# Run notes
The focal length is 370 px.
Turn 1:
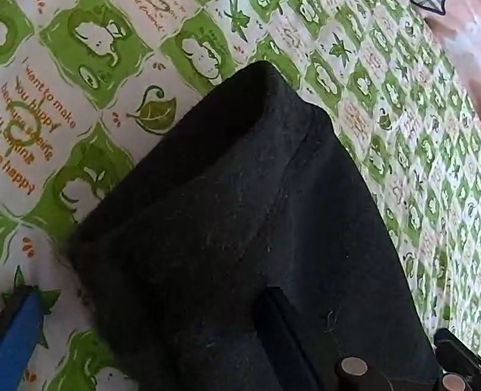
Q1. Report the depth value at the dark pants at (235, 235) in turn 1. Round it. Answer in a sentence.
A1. The depth of the dark pants at (235, 235) in turn 1 is 5 inches.

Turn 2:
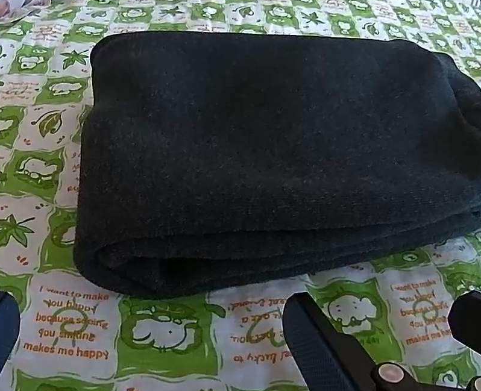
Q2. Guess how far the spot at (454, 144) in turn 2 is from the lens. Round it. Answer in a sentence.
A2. From the lens, the spot at (454, 144) in turn 2 is about 7 inches away.

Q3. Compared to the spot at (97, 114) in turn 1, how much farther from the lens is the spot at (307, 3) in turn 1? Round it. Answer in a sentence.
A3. Along the viewing axis, the spot at (307, 3) in turn 1 lies beyond the spot at (97, 114) in turn 1 by 6 inches.

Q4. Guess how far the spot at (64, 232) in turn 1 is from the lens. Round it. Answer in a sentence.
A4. The z-distance from the camera to the spot at (64, 232) in turn 1 is 4 inches.

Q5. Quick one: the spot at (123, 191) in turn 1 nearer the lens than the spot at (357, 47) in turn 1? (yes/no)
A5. Yes.

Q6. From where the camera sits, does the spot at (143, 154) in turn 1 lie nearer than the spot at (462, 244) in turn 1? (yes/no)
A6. Yes.

